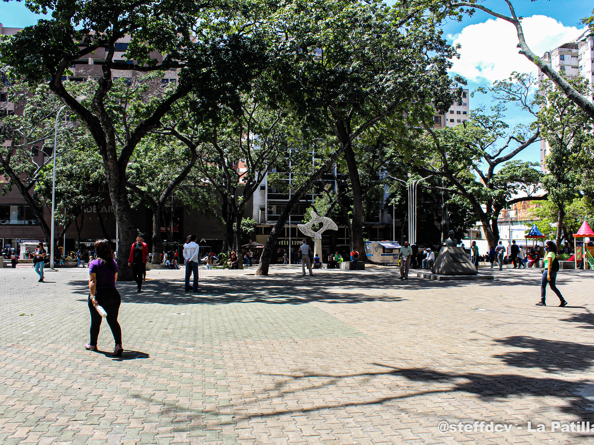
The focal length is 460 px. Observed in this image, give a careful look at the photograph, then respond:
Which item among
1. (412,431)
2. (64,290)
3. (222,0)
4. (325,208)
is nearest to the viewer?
(412,431)

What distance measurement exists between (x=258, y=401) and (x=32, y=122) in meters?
33.7

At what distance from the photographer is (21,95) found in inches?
1234

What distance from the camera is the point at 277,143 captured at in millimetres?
28349

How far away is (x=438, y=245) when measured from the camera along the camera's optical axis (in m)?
51.3

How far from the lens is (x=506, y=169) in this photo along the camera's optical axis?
1181 inches

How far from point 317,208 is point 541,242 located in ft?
92.7

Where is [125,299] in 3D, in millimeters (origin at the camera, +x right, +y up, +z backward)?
(-4304, -1942, -11603)

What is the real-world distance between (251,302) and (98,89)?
1016 centimetres

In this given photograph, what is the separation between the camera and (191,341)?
6.85m

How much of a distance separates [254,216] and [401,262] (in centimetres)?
3695

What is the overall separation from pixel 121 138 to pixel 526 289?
2249cm

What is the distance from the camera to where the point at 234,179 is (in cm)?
3333

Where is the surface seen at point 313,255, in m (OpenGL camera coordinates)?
(1.18, -2.38, -32.90)

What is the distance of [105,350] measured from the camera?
6084mm

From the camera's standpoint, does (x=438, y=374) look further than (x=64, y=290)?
No

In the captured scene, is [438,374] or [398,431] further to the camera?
[438,374]

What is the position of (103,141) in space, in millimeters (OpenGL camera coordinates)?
(-6926, 2895, -16511)

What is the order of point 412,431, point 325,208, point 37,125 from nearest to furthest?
point 412,431 < point 37,125 < point 325,208

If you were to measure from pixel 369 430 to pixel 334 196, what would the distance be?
4374 centimetres

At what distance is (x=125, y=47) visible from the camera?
6153 centimetres

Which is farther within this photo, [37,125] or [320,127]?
[37,125]

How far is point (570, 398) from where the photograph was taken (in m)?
4.33
